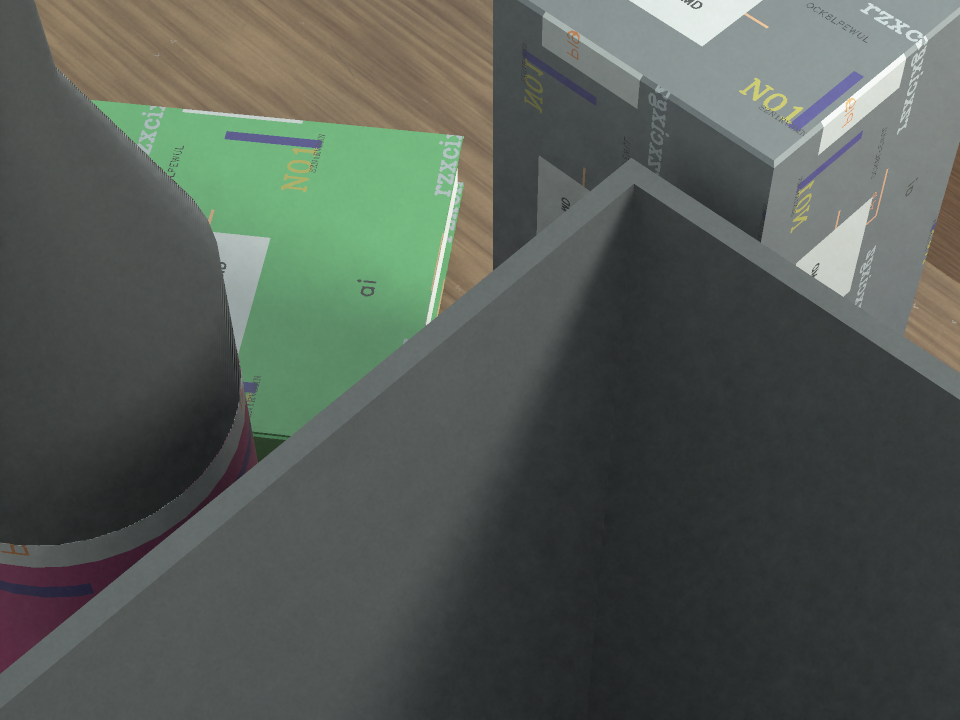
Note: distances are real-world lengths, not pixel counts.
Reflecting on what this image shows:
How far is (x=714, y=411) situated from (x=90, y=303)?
0.12 m

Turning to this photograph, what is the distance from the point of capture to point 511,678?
17.15 inches

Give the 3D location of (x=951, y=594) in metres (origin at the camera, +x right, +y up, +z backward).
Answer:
(0.087, -0.043, -0.338)

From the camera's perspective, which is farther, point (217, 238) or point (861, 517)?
point (217, 238)

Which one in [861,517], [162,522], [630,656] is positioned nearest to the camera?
[861,517]

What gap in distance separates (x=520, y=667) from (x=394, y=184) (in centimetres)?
21.0

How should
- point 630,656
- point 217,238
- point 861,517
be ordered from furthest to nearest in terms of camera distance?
1. point 217,238
2. point 630,656
3. point 861,517

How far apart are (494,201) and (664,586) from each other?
0.317ft

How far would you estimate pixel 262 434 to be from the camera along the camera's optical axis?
539mm

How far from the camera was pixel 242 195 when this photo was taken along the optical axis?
1.951 feet

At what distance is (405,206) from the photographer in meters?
0.59

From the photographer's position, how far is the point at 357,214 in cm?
58.9

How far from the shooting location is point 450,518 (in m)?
0.35

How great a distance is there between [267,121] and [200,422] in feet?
0.87

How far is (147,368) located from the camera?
344mm

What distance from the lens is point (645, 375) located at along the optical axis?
0.37 meters

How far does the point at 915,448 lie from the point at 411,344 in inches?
3.52

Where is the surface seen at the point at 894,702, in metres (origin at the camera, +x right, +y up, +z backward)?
(0.085, -0.070, -0.377)

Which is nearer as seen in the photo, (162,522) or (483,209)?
(162,522)

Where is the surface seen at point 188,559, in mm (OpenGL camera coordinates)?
(-45, -31, -286)

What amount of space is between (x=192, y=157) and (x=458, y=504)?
284mm

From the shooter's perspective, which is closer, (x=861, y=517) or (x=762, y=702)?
(x=861, y=517)

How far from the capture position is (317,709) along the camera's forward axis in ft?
1.18
